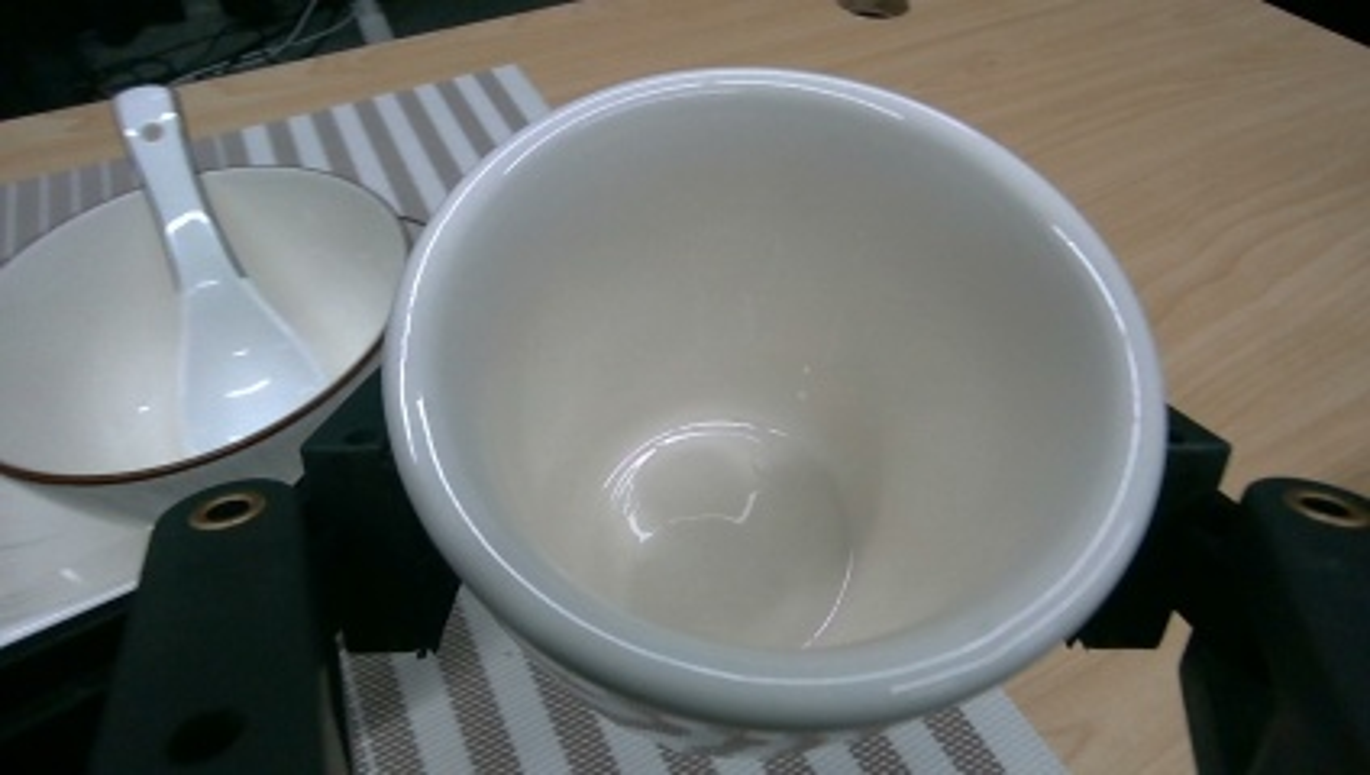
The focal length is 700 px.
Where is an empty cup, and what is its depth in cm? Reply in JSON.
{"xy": [777, 402], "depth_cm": 12.1}
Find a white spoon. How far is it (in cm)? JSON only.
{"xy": [201, 276], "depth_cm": 21.4}
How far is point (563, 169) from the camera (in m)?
0.089
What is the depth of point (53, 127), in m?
0.360
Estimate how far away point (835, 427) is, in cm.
11.7
